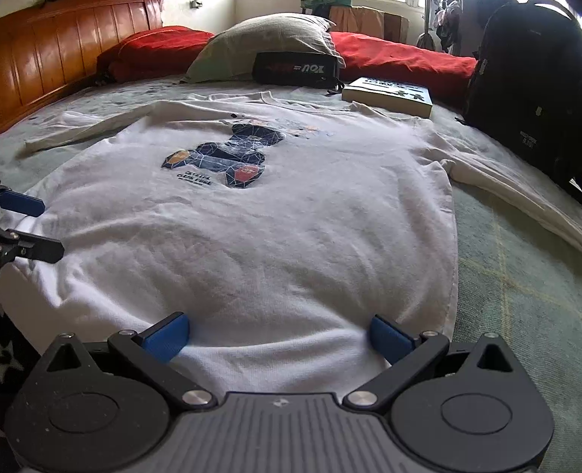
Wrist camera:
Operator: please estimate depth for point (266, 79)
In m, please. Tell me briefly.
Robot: Seen from the camera, point (266, 79) lies at a depth of 0.60 m.
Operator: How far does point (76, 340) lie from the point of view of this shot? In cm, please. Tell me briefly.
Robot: In camera coordinates, point (76, 340) has a depth of 7 cm.
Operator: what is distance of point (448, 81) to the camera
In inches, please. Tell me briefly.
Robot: From the viewpoint of this photo, point (448, 81) is 24 in away.
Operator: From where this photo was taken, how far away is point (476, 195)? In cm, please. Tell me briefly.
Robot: Measured from the camera, point (476, 195) is 24 cm away.
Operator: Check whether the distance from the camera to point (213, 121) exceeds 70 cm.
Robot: nope
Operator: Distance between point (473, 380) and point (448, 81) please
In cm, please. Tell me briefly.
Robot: The direct distance between point (473, 380) and point (448, 81) works out to 83 cm.
